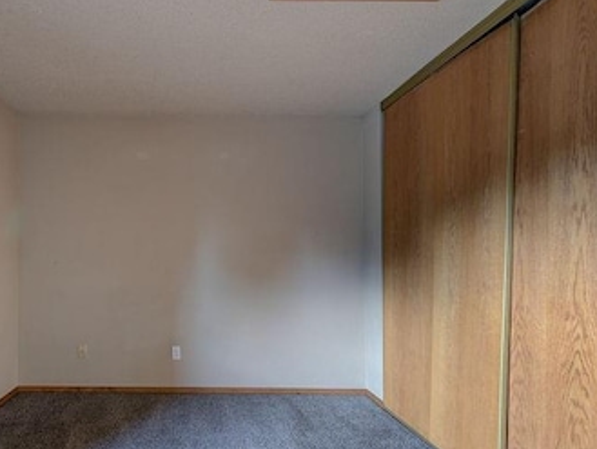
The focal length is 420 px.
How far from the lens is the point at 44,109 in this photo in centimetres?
315

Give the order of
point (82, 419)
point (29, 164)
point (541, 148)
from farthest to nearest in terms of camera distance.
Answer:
point (29, 164), point (82, 419), point (541, 148)

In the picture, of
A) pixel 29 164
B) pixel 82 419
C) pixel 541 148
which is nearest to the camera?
pixel 541 148

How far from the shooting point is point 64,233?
10.7ft

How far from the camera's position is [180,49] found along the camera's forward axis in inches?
95.9

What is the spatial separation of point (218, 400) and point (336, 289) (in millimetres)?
1354

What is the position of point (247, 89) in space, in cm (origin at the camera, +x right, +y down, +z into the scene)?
(-41, -96, 313)

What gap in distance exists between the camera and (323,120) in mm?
3895

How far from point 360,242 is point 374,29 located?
1.80 m

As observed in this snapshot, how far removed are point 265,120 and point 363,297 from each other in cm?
172

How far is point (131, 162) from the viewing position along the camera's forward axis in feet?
11.3

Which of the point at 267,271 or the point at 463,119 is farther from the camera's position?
the point at 267,271

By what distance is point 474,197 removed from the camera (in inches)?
101

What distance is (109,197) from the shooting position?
11.1ft

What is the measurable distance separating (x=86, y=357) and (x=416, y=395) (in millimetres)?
2554

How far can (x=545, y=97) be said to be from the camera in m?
2.16

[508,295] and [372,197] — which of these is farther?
[372,197]

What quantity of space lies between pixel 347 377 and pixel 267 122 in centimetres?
228

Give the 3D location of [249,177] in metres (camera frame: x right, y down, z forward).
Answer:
(-0.46, -0.40, 3.69)

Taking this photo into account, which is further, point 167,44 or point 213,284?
point 213,284

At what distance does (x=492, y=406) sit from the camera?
7.75ft

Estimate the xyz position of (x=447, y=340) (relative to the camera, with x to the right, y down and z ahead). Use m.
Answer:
(0.82, 0.69, 2.74)

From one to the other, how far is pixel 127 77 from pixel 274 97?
111 centimetres
